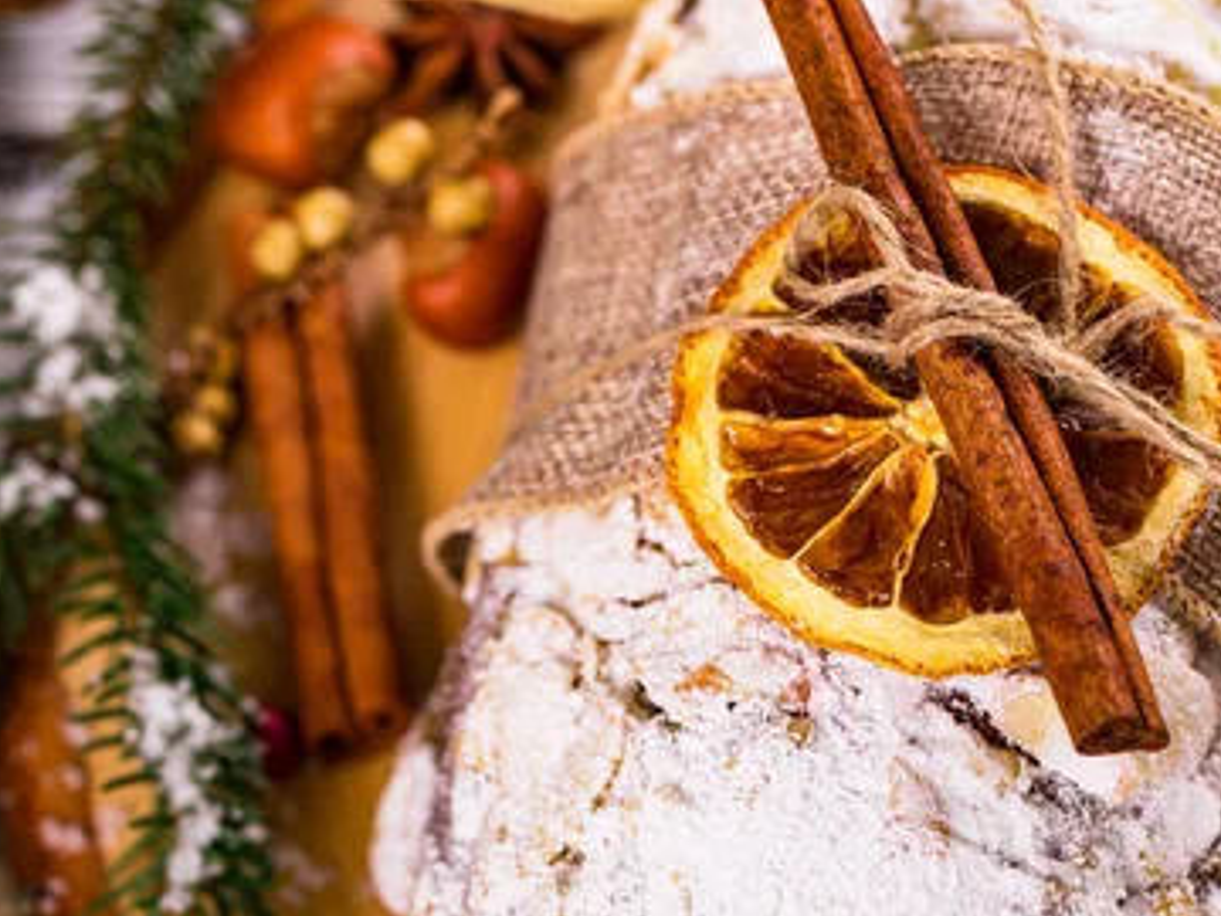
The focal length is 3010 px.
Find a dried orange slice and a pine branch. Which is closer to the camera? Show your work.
Dried orange slice: pixel (886, 463), depth ≈ 29.3 cm
Pine branch: pixel (181, 805), depth ≈ 34.5 cm
Compare the depths: 29.3 < 34.5
Closer to the camera: dried orange slice
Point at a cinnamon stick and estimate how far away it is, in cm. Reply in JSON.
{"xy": [961, 378], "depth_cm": 28.8}
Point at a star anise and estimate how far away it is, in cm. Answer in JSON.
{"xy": [479, 52], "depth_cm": 38.9}
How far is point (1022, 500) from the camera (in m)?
0.282
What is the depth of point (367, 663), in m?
0.367
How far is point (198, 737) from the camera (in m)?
0.348
